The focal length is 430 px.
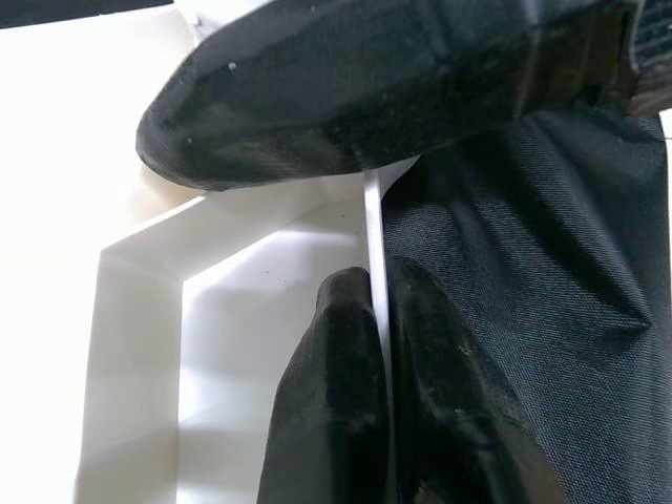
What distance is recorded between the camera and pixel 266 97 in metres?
0.065

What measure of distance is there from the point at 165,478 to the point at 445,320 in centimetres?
11.3

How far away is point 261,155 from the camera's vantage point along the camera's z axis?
7.3cm

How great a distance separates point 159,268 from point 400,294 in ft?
0.342

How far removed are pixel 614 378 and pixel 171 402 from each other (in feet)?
0.447

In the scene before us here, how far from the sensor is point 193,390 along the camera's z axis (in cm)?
14.7

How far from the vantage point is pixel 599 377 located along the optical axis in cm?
11.5

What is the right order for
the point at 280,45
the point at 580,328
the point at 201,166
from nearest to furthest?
the point at 280,45 → the point at 201,166 → the point at 580,328

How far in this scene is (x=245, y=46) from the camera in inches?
2.52

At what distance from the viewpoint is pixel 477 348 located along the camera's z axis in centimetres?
6.5

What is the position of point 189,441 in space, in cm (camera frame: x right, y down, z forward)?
(-5.1, 6.4, 14.1)

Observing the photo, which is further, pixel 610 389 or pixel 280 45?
pixel 610 389

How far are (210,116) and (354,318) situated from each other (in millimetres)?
42

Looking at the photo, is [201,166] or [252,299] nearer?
[201,166]

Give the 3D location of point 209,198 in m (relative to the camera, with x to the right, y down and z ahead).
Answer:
(-0.038, -0.015, 0.122)

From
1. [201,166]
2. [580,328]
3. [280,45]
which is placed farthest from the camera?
[580,328]

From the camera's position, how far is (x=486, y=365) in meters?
0.063

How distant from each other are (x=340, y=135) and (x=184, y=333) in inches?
4.60

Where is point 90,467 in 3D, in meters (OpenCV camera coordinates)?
(-0.063, 0.055, 0.106)

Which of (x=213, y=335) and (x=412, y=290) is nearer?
(x=412, y=290)

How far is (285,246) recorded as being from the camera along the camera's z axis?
0.154 metres

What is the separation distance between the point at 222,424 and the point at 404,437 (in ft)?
0.312

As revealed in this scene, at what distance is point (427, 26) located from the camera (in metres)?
0.055
